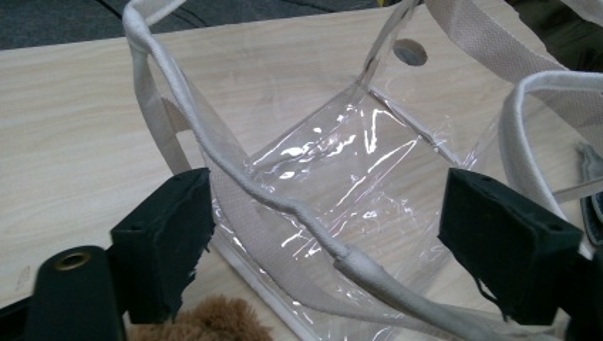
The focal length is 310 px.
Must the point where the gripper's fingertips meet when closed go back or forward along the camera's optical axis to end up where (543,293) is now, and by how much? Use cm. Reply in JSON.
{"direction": "back", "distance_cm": 4.9}

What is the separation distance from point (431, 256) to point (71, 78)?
38.6cm

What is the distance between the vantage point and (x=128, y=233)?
6.2cm

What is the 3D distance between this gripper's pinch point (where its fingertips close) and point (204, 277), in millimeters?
178

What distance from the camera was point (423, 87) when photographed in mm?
389

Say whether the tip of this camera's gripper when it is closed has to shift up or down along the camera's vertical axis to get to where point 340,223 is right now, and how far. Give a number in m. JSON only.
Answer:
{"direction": "down", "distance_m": 0.042}

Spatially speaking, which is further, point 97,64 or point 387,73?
point 387,73

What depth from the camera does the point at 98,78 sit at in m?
0.301

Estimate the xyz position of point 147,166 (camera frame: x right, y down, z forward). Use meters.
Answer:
(-0.138, -0.003, 0.275)

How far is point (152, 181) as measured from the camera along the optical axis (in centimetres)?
27.1

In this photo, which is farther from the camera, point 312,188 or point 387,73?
point 387,73

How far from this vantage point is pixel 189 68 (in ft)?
1.083

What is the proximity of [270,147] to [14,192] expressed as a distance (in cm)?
21.2

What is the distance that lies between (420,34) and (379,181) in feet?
0.817

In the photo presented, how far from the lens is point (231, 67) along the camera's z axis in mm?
341

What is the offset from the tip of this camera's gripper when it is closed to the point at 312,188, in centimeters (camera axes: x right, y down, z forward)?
(0.1, 1.0, 18.5)

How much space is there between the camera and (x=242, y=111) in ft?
1.051

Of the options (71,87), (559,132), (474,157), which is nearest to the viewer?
(71,87)

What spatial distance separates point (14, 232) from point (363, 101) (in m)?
0.340

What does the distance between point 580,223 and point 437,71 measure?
0.799 feet

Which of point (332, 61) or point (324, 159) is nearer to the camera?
point (324, 159)

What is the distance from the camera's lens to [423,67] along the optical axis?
1.328 feet

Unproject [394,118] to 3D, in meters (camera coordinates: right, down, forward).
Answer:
(0.108, -0.060, 0.358)

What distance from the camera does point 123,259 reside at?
0.208ft

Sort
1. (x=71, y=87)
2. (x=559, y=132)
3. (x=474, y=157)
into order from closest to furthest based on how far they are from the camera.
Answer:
(x=71, y=87) < (x=474, y=157) < (x=559, y=132)

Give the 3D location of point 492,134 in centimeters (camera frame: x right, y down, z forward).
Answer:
(23.5, -4.5, 37.7)

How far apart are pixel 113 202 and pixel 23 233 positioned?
0.206ft
